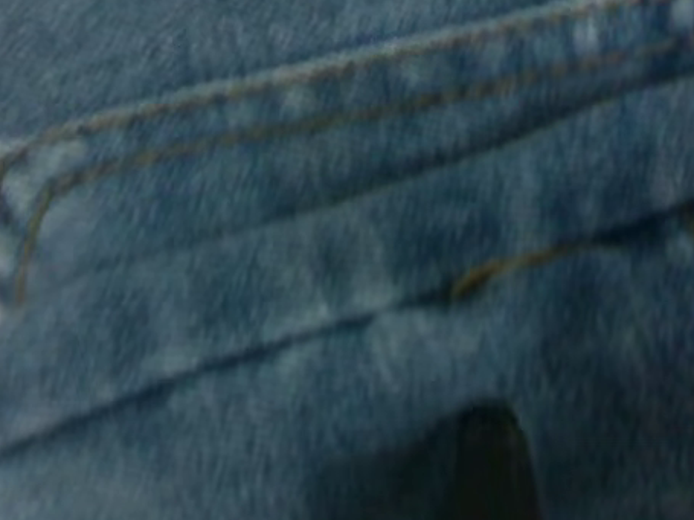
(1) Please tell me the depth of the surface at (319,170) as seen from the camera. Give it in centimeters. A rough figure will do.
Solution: 14cm or so.
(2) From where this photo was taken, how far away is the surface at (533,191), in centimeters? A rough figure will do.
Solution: It's 13cm away.
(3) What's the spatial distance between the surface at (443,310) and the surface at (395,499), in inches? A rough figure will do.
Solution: Around 1in, point to point.
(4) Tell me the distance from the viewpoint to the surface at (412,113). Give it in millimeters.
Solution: About 138mm.
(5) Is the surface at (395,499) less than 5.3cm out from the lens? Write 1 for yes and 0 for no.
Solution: 0
